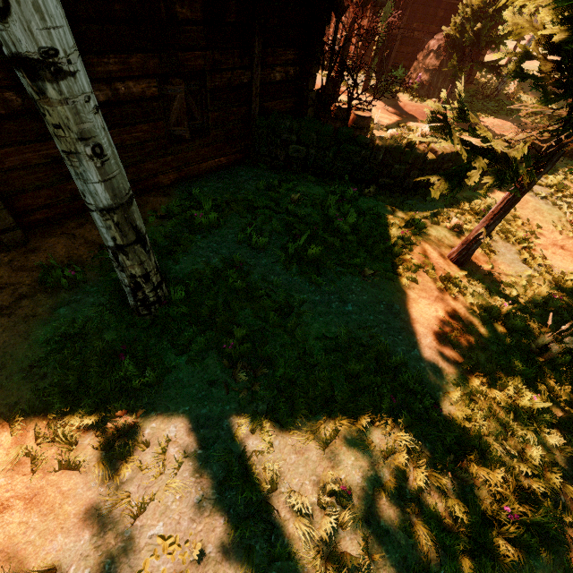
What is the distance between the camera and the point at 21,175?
4.75m

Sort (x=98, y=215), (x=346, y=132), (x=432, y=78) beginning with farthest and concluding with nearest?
(x=432, y=78) → (x=346, y=132) → (x=98, y=215)

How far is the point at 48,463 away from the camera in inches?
121

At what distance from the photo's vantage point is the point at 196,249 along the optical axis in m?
5.54

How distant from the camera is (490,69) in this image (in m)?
13.1

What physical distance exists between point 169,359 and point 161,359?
0.35ft

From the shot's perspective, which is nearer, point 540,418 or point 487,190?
point 487,190

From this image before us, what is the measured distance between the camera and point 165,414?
3531 millimetres

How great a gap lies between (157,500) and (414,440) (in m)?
3.04

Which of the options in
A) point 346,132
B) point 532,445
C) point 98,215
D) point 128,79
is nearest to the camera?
point 98,215

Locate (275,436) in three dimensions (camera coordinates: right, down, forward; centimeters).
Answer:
(-14, 185, 353)

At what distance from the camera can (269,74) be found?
709 centimetres

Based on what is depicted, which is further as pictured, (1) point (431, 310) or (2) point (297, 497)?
(1) point (431, 310)

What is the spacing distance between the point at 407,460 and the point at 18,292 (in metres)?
6.06

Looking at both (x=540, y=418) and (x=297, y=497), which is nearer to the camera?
(x=297, y=497)

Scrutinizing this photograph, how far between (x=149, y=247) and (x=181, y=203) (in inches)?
122

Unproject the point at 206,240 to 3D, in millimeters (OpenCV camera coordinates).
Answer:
(-1606, -924, 5742)

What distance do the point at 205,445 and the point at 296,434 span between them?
1095mm

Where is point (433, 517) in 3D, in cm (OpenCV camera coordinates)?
(167, 263, 325)

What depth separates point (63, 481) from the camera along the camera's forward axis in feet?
9.78

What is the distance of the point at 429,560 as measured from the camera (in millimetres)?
3021

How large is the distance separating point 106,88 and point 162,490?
6107 mm

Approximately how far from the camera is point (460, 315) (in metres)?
5.42
